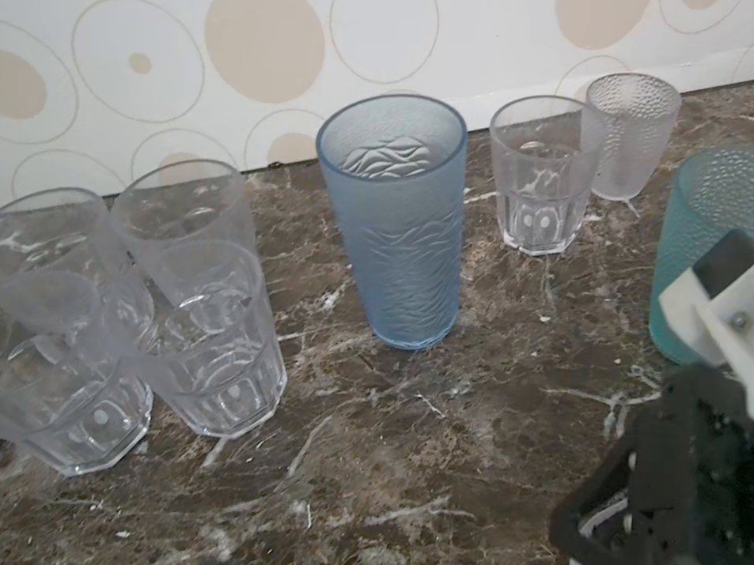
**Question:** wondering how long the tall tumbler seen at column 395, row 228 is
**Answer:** around 6.0 inches

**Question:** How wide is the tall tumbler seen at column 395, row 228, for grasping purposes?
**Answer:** around 2.8 inches

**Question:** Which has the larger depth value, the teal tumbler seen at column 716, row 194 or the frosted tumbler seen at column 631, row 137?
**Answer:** the frosted tumbler

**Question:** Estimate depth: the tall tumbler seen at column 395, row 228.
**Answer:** around 11.3 inches

